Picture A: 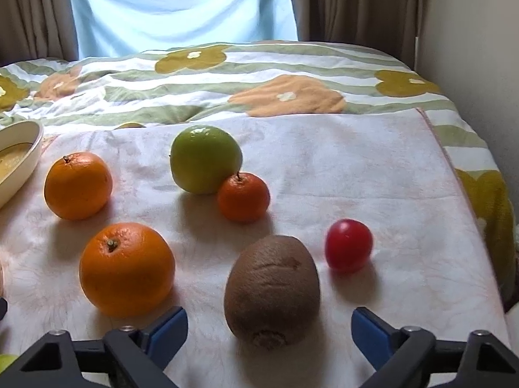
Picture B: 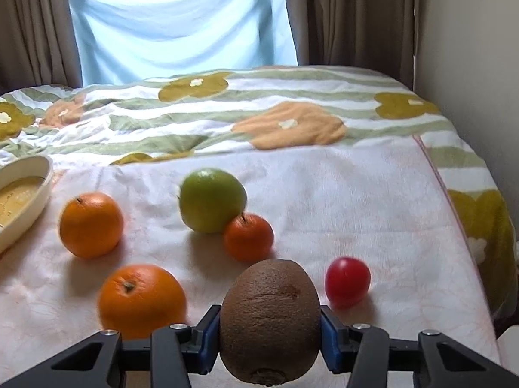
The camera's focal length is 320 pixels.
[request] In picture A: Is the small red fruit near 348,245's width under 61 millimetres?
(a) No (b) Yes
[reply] (b) Yes
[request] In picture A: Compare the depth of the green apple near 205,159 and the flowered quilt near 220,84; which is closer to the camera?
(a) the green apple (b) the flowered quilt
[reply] (a) the green apple
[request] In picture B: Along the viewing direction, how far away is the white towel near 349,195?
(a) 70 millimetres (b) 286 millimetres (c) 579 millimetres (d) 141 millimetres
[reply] (b) 286 millimetres
